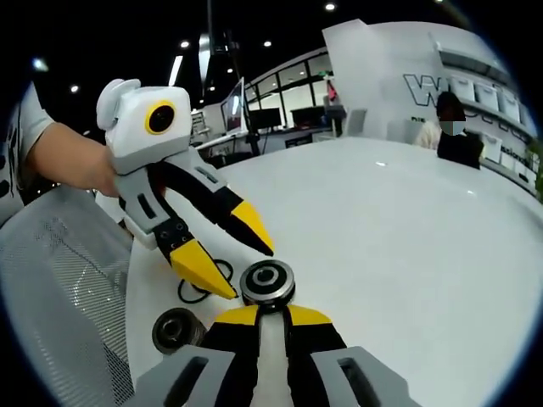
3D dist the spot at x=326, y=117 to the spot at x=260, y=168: 2.09 meters
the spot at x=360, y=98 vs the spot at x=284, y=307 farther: The spot at x=360, y=98
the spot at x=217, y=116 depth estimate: 3.96 meters
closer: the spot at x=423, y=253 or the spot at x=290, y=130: The spot at x=423, y=253
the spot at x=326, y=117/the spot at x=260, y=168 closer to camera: The spot at x=260, y=168
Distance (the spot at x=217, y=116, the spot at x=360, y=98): 3.54 meters
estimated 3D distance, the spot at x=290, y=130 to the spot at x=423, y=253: 2.21 meters
